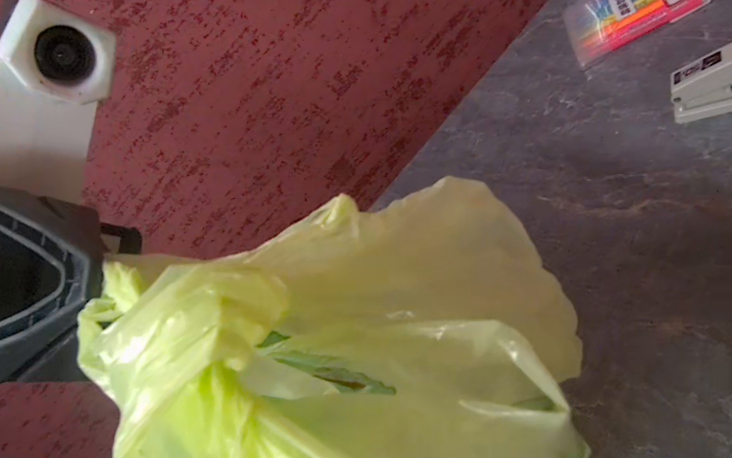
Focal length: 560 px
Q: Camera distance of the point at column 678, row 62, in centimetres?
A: About 51.5 cm.
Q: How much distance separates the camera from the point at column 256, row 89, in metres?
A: About 0.647 m.
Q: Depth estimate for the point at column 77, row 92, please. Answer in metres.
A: About 0.246 m.
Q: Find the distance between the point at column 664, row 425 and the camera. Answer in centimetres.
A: About 34.3 cm.
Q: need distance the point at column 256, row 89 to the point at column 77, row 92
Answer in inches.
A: About 16.2 in.
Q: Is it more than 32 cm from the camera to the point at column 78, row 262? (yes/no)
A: No.
